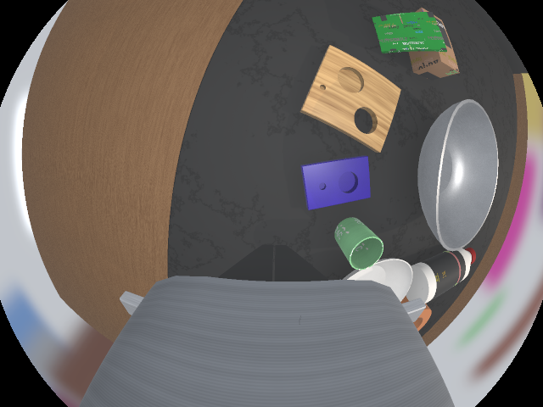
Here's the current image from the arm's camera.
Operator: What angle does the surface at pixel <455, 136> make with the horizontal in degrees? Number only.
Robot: 42
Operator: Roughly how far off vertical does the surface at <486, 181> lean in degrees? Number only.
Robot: 18
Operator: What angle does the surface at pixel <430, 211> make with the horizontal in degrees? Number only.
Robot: 75
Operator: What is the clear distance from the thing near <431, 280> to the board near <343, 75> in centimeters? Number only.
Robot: 15.4
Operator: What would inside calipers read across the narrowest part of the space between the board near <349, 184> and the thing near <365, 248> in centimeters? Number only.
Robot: 1.9
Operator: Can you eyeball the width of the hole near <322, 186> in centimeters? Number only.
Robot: 0.6
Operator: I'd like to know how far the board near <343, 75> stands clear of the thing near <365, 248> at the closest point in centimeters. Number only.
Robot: 6.7
